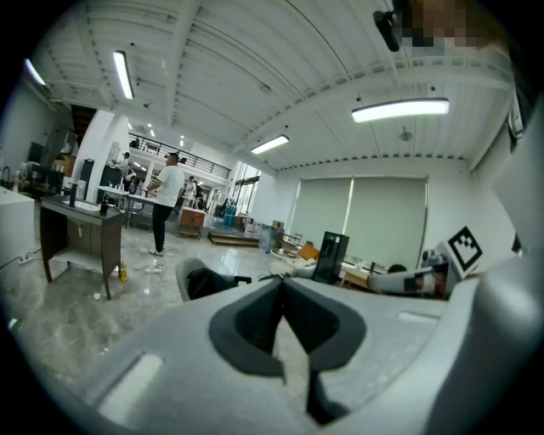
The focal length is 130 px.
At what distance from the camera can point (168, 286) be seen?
42.57 inches

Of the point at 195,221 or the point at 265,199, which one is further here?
the point at 265,199

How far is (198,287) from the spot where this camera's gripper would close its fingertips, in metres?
0.51

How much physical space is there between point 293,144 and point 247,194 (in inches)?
156.99

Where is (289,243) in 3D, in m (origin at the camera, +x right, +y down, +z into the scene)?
(0.331, 0.834, 3.766)

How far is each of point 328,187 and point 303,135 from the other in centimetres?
163.1

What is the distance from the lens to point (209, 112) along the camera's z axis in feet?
6.76

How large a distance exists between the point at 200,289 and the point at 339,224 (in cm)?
325.3

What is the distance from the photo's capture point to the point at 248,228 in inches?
166.28

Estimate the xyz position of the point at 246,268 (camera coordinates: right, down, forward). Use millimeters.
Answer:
(-591, 983, 2220)

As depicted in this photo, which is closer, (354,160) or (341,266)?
(341,266)

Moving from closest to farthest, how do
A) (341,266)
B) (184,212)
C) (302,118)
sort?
(302,118), (341,266), (184,212)

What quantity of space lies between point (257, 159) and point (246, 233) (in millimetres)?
2522

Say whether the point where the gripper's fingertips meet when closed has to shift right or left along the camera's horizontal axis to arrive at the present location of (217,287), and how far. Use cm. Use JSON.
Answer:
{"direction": "left", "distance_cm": 24.3}

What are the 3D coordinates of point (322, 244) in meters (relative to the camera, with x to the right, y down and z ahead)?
(0.870, 0.568, 2.424)

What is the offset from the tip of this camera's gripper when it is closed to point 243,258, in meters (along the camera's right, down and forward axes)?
(-0.770, 0.896, 2.572)

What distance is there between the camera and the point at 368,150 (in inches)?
88.48

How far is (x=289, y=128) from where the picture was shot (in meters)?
2.29

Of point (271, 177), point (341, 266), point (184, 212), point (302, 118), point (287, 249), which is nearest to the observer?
point (302, 118)

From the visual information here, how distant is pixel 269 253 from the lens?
3595 millimetres

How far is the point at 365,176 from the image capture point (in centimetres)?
265.9

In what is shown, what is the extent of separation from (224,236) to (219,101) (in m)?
3.21

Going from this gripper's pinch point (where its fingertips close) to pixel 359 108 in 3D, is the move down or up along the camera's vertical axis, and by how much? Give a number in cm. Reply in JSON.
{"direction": "up", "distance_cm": 135.0}

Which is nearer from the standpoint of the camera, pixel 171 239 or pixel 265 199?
pixel 171 239

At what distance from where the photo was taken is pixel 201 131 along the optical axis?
279.0 cm

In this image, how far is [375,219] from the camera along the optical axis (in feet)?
8.28

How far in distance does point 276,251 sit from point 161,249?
6.819ft
